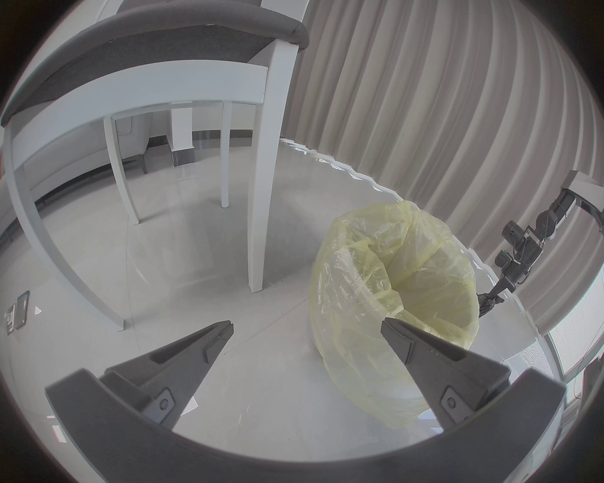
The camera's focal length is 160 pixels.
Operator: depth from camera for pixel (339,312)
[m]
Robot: Close to 0.148 m.
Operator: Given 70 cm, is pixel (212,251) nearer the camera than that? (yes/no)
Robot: yes
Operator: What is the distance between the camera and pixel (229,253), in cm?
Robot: About 42.6 cm from the camera.
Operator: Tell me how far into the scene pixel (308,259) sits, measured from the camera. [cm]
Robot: Its depth is about 47.7 cm.
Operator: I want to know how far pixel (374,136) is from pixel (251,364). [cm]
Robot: ~149.9 cm
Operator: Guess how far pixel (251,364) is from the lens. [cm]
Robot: About 25.0 cm.
